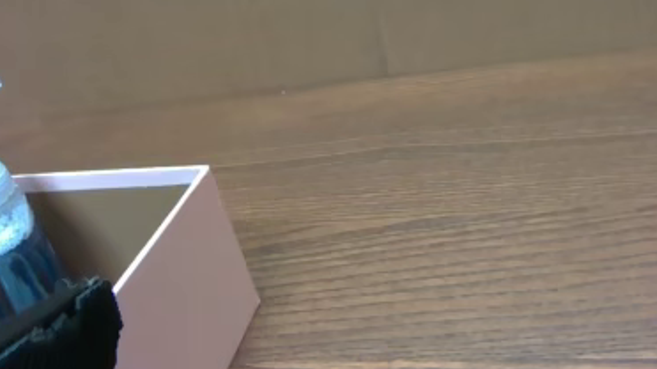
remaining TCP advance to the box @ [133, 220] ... 213 millimetres
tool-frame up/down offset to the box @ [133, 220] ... Down 139 millimetres
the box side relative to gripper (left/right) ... Left
